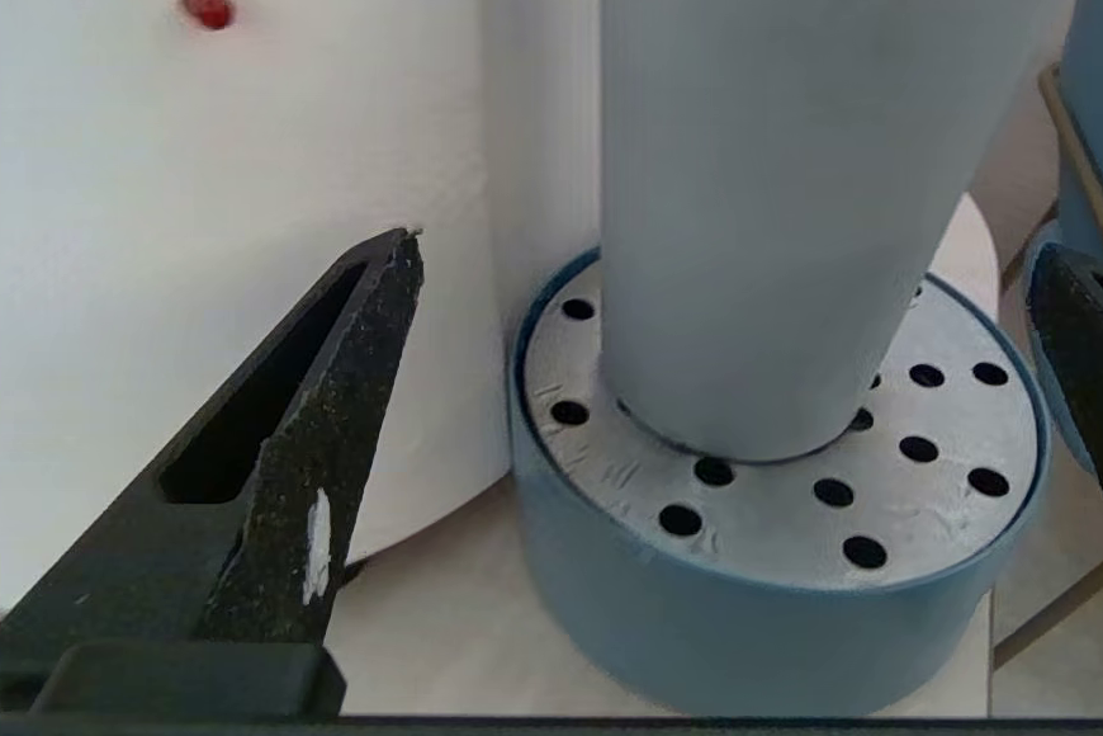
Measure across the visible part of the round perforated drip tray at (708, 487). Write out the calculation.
True size ≈ 10.6 cm
Endpoints: (514, 472), (1030, 512)
Size in the image = sqrt((1030 - 514)^2 + (512 - 472)^2) = 518 px
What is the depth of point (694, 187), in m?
0.131
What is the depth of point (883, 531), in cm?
15.8
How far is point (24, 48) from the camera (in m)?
0.107
